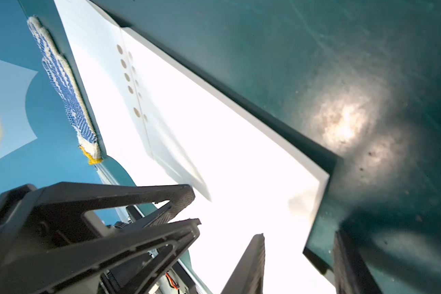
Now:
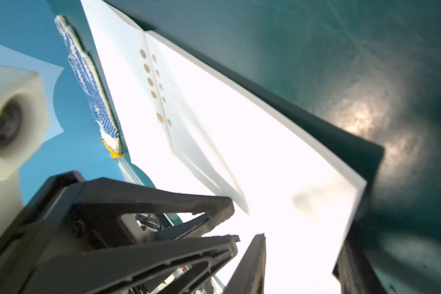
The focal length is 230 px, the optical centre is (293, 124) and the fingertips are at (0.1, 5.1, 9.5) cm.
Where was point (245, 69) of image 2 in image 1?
[218, 68]
